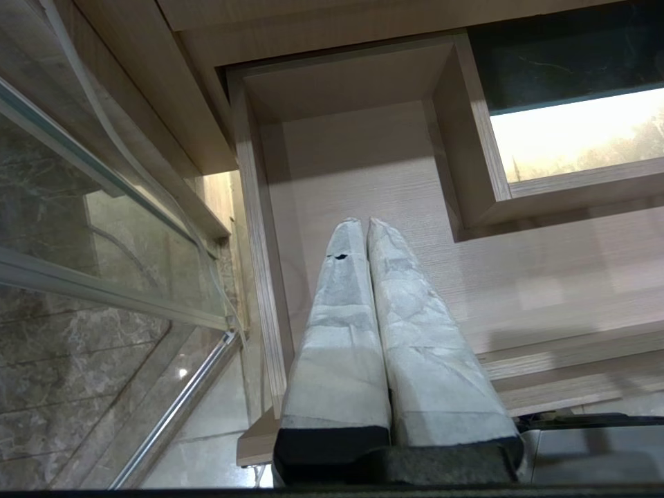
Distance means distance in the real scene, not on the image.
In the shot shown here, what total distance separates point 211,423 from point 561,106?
754mm

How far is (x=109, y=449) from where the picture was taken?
0.741 metres

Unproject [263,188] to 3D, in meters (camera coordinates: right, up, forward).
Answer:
(-0.083, 0.073, 0.541)

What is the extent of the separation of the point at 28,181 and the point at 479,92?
1.458 feet

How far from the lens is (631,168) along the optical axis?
497mm

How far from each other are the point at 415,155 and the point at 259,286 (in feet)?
0.967

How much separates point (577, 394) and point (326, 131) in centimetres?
43.2

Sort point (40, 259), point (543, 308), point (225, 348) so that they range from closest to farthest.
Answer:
point (40, 259) → point (543, 308) → point (225, 348)

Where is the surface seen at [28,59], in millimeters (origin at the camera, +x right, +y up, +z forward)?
(-222, 139, 323)

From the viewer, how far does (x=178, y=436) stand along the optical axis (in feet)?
2.512

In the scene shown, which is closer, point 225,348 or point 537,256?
point 537,256

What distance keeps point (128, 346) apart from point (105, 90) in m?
0.537

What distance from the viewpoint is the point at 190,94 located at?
18.69 inches

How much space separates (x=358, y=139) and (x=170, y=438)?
588mm

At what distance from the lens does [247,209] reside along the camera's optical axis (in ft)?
1.560

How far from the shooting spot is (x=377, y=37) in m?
0.468

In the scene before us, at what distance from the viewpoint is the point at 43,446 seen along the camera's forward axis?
744mm

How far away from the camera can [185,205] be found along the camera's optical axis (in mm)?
629

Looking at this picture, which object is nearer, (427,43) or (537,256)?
(427,43)

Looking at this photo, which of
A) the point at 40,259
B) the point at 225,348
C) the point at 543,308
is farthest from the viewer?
the point at 225,348

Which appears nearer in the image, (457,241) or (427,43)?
(427,43)

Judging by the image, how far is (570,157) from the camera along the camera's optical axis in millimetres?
631

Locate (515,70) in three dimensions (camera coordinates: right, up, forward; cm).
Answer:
(27.2, 26.4, 66.7)
